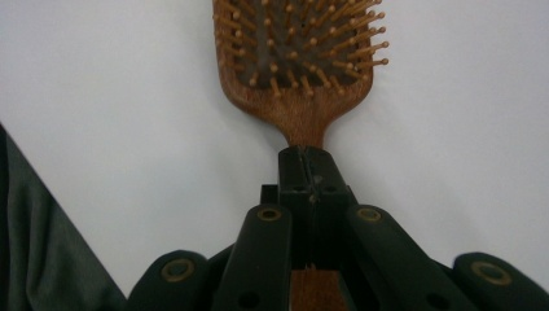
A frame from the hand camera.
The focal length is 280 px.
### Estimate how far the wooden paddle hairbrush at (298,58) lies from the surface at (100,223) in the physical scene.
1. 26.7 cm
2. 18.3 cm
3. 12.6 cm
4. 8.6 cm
3. 12.6 cm

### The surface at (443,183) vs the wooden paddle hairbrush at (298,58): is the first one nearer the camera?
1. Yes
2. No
2. No

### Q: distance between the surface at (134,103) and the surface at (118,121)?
1.2 cm

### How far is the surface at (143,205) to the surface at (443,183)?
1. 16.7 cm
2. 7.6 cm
1. 16.7 cm

